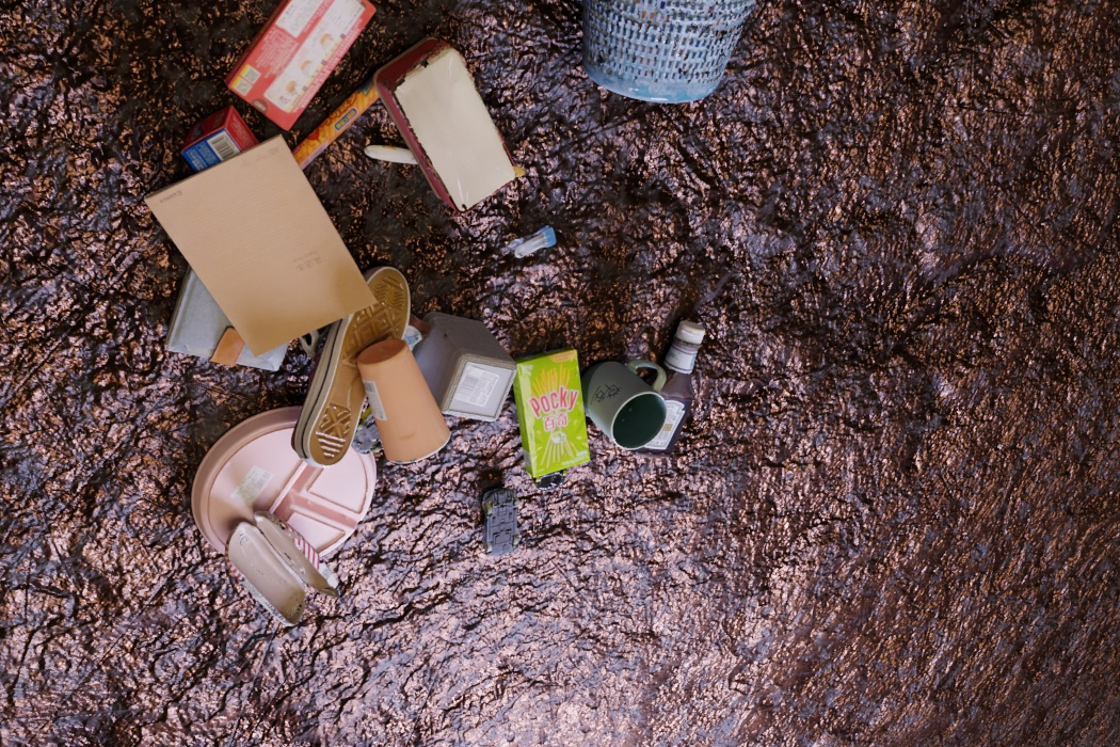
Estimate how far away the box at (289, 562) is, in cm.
117.9
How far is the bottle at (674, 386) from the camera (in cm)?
134.5
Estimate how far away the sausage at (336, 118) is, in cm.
102.2
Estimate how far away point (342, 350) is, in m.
1.068
